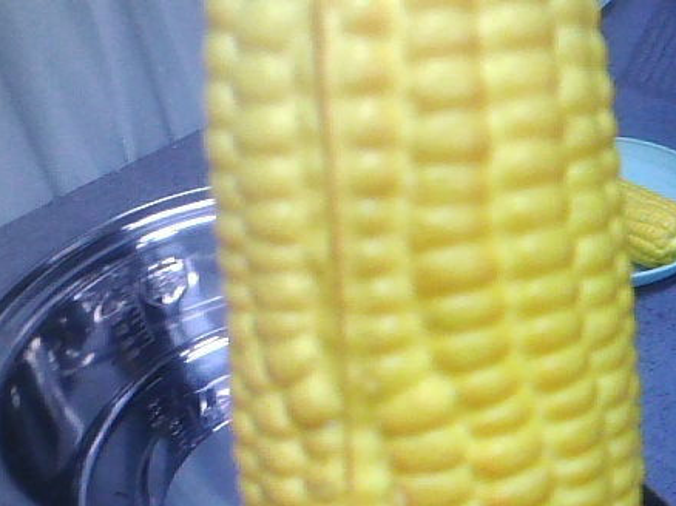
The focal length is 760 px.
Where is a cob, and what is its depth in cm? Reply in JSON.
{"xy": [414, 161], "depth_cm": 7.1}
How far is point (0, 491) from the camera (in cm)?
29.5
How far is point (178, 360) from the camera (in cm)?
44.7
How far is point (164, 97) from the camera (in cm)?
76.3
